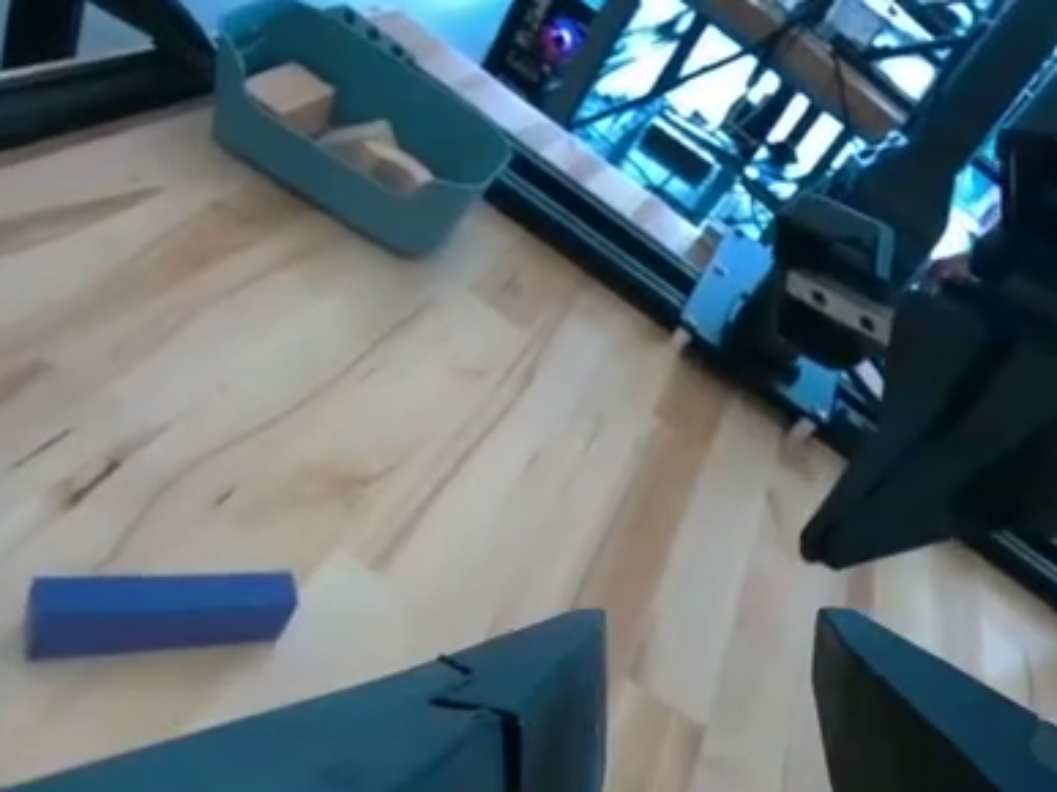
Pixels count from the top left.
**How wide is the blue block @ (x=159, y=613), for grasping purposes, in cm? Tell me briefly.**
It's about 2.4 centimeters across.

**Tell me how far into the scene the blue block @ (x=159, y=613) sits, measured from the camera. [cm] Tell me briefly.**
I'd estimate 27.6 centimeters.

